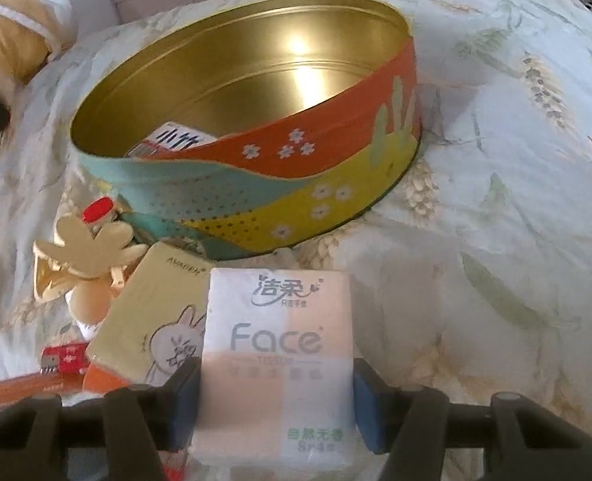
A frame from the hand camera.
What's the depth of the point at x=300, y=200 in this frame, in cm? Somewhere near 24.9 centimeters.
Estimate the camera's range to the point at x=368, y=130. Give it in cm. Close to 24.6 centimeters.
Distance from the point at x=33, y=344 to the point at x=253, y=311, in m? My estimate is 0.210 meters.
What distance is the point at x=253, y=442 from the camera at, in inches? About 4.6 inches.
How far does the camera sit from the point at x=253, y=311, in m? I'd estimate 0.141 meters.
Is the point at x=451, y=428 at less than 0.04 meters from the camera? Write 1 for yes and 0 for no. 0
